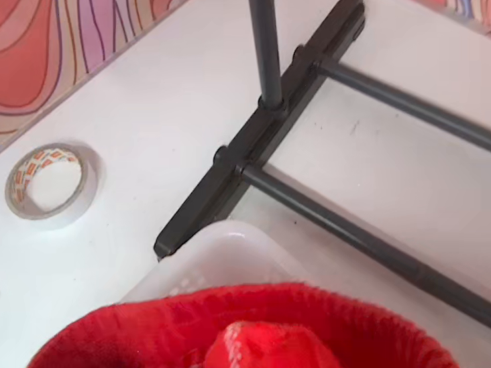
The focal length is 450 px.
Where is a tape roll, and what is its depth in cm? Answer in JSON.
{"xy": [48, 202], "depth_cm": 50.4}
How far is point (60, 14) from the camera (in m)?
0.579
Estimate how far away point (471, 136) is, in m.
0.490
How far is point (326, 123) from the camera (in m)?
0.528
